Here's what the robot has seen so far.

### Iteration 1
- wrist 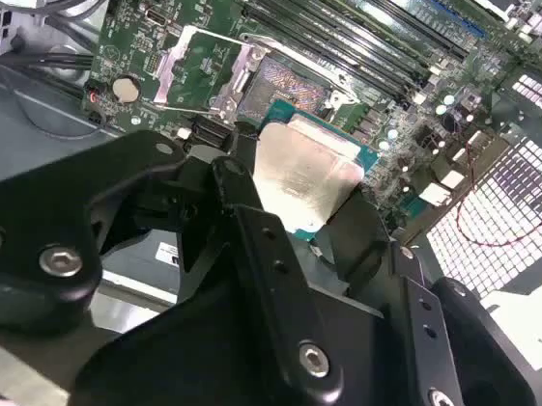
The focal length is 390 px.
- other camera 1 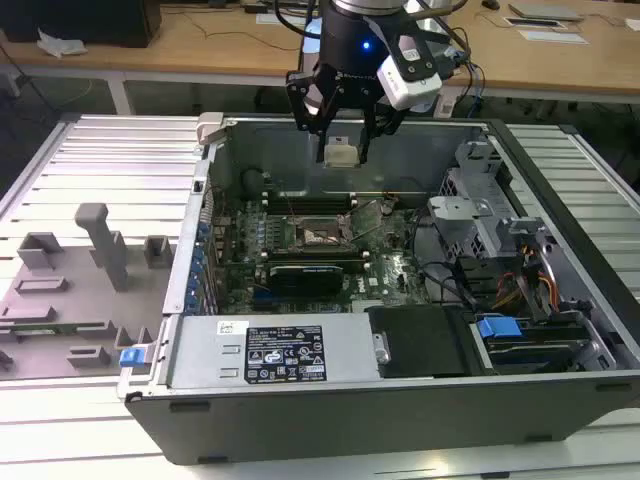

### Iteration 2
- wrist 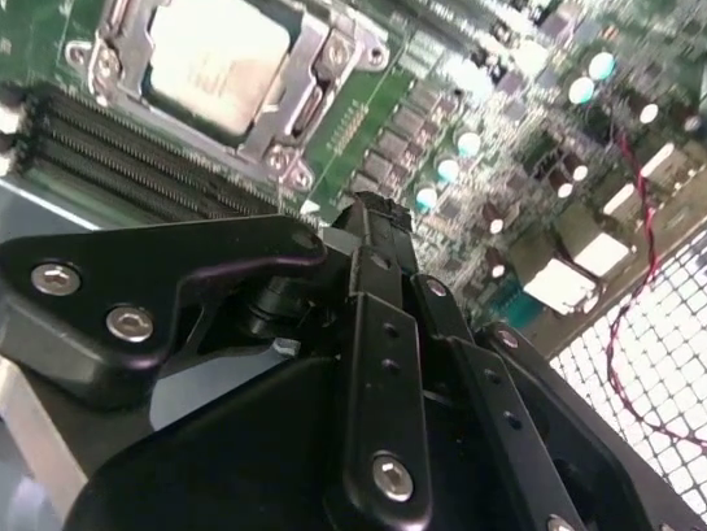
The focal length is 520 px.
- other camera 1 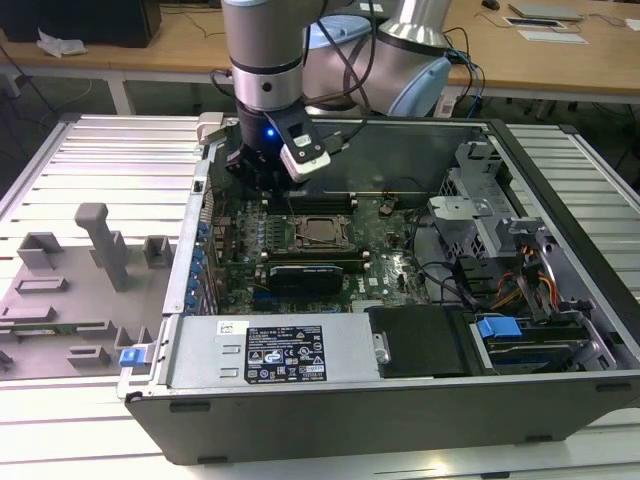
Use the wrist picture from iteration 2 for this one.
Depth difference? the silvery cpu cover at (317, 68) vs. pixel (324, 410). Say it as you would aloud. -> ten centimetres
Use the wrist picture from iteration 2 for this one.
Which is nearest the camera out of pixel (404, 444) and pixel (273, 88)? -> pixel (404, 444)
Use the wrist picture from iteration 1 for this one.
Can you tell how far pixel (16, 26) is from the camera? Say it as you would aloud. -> twenty-nine centimetres
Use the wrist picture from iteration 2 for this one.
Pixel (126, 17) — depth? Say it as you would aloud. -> seventeen centimetres
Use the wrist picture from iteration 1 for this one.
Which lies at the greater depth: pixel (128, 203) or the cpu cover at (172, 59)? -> the cpu cover at (172, 59)
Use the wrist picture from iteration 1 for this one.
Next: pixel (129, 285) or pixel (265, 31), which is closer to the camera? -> pixel (129, 285)
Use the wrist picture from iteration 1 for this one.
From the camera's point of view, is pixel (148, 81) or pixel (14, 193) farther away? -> pixel (148, 81)
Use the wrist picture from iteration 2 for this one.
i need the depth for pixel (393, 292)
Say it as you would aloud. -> eleven centimetres
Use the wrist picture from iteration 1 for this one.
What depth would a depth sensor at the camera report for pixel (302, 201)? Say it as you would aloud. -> fifteen centimetres
